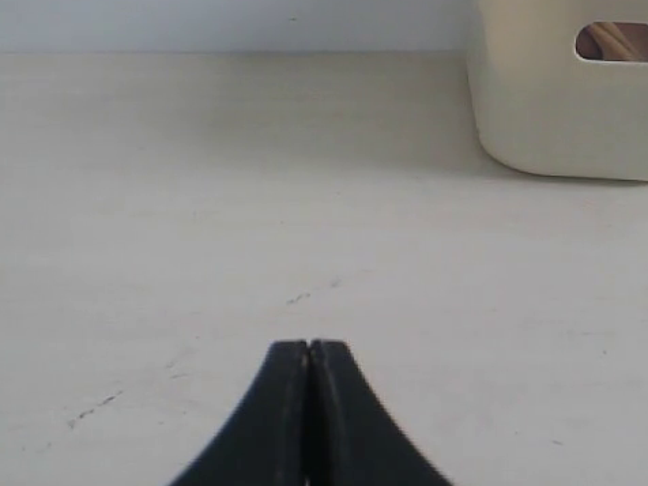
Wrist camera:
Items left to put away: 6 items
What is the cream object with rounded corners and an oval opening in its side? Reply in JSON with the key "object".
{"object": "bin"}
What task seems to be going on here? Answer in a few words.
Unclear, possibly approaching a bin
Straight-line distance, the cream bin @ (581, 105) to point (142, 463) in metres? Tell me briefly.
The real-world distance between the cream bin @ (581, 105) and point (142, 463) is approximately 0.341 m.
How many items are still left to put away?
There are 6 items left to put away.
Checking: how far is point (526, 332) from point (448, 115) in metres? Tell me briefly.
distance from point (526, 332) to point (448, 115) is roughly 0.249 m
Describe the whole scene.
A scuffed, off-white surface fills most of the view, with a pale wall or panel behind it. A cream container with an oval opening stands at the upper right, and something brown shows through the opening. The dark tips of a gripper point in from the bottom edge.
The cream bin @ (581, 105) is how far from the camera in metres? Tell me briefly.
Seen from the camera, the cream bin @ (581, 105) lies at a depth of 0.440 m.
